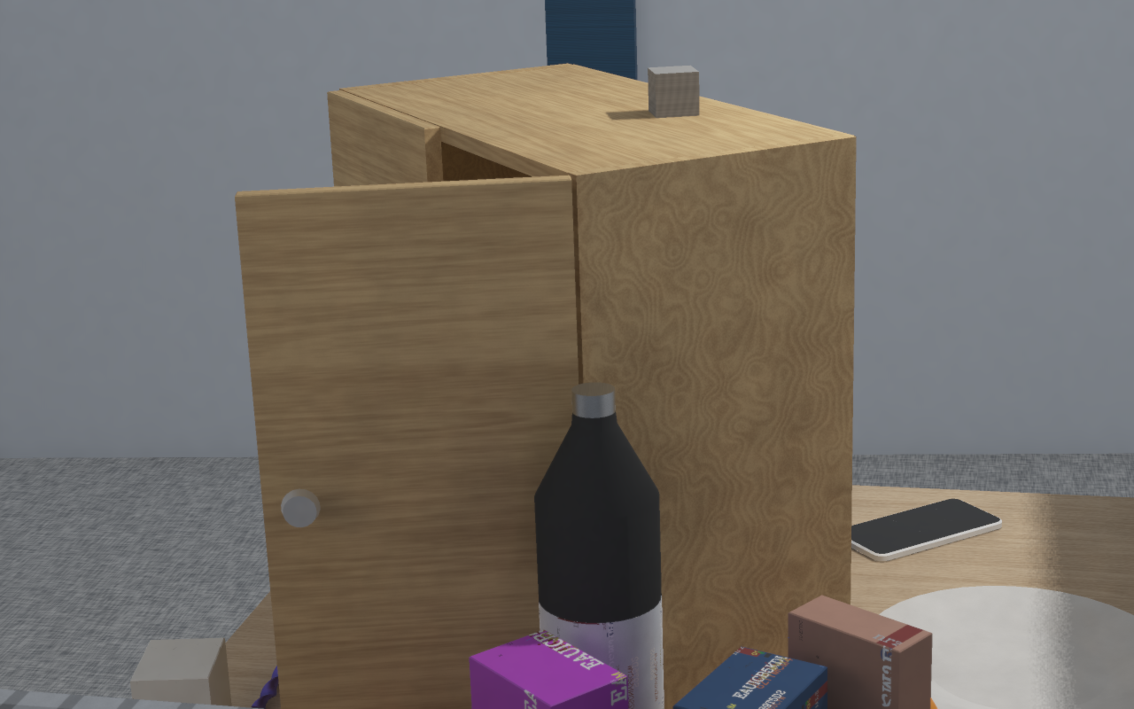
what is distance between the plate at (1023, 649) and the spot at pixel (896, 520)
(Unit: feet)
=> 0.9 feet.
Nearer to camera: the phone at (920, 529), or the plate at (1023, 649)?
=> The plate.
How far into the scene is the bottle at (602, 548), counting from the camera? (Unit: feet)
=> 4.1 feet.
